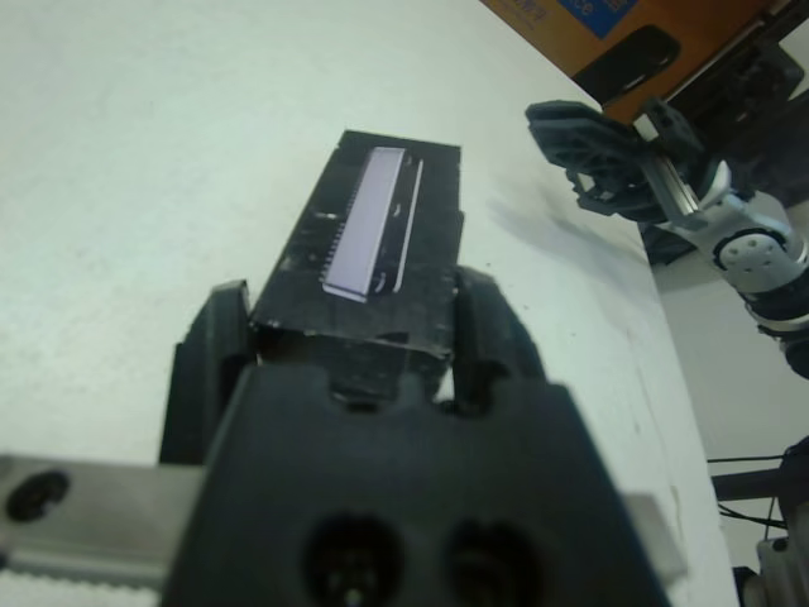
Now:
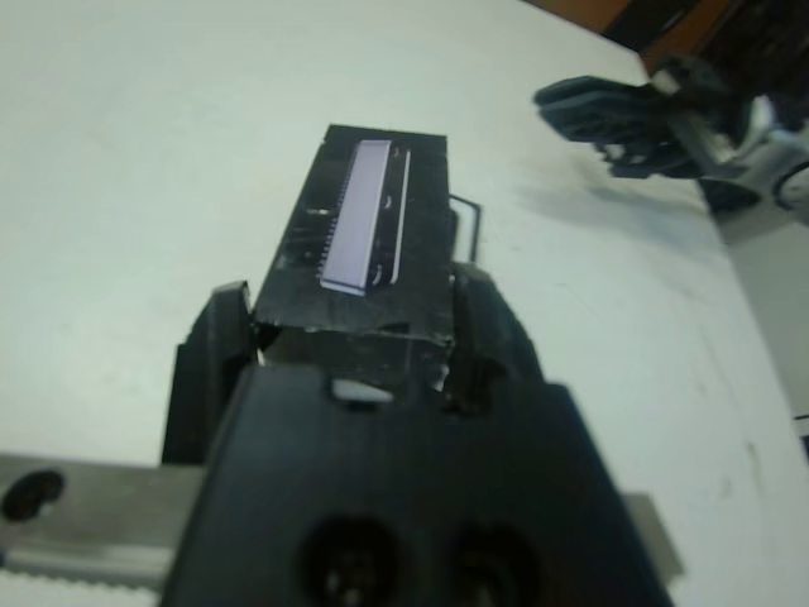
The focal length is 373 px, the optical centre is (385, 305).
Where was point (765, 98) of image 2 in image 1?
[726, 163]
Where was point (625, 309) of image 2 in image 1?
[576, 340]
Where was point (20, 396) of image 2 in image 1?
out of view
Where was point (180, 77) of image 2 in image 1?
out of view
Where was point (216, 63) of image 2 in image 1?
out of view
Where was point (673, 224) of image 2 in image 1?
[619, 267]
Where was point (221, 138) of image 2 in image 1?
[181, 71]
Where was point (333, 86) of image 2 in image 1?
[318, 51]
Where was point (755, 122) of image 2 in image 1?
[716, 182]
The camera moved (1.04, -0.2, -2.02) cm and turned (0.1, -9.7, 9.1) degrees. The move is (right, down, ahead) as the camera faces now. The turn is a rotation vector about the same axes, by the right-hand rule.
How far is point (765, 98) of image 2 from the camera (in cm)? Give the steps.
In image 1: (726, 163)
Lens distortion: too large to triangulate
Depth ~ 21.6 cm
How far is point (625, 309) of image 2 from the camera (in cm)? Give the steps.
In image 1: (576, 340)
Lens distortion: small
Corrected for the turn = (576, 340) rotated by (-0.1, 9.7, -9.1) degrees = (668, 305)
Disparity in x = 668 - 625 = 43 px
Pixels from centre = 668 - 385 = 283 px
Depth = (focal length * move right - pixels from centre * move ahead) / disparity = (373 * 1.04 - 283 * (-2.02)) / 43 = (387.92 - (-571.66)) / 43 = 959.58 / 43 = 22.3 cm
